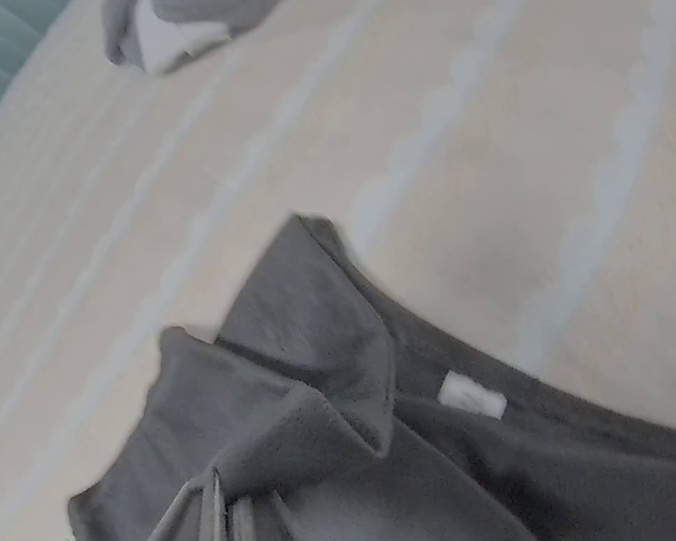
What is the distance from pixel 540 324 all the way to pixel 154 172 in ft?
0.745

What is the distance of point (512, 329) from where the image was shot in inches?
4.86

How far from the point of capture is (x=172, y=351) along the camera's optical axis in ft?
0.503

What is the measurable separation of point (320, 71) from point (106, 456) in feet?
0.806

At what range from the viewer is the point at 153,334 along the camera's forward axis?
172 mm

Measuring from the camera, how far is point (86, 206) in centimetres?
24.0

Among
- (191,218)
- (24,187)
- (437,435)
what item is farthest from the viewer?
(24,187)

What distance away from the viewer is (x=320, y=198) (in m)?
0.165

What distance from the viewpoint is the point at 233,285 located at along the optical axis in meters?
0.164

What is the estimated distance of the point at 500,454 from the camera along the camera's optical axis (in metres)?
0.101

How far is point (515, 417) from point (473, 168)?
9.1cm

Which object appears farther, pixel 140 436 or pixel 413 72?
pixel 413 72

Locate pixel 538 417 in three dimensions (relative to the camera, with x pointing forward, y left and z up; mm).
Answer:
(109, -66, -44)

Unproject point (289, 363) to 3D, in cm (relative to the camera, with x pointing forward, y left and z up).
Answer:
(13.1, 1.7, -3.4)

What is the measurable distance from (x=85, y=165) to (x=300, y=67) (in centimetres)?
21.1

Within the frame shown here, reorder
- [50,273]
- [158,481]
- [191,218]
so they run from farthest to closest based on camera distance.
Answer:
[50,273]
[191,218]
[158,481]

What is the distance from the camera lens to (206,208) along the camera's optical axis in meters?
0.188

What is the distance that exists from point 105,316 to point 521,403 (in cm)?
21.6

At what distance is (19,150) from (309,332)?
0.553 metres

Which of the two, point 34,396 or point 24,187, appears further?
point 24,187

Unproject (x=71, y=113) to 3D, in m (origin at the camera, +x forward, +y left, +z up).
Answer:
(0.328, 0.297, 0.194)

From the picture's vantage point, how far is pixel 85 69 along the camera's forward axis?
1.197 ft

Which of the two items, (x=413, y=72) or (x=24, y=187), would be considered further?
(x=24, y=187)
